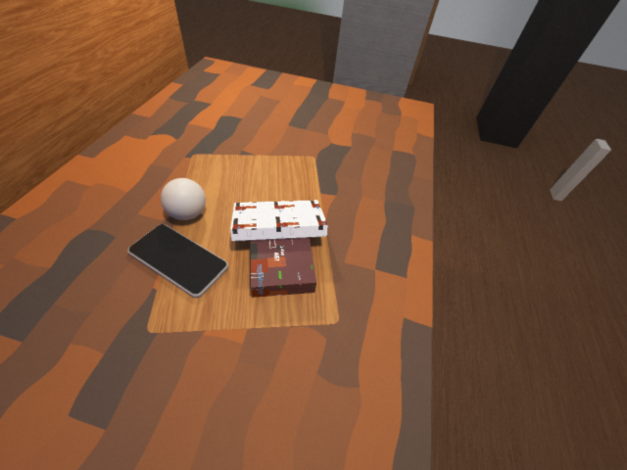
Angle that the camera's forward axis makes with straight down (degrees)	40°
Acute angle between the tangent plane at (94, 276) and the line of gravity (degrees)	90°
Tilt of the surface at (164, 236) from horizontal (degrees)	0°
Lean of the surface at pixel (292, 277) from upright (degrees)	90°
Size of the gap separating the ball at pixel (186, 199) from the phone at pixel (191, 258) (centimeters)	1.6 cm
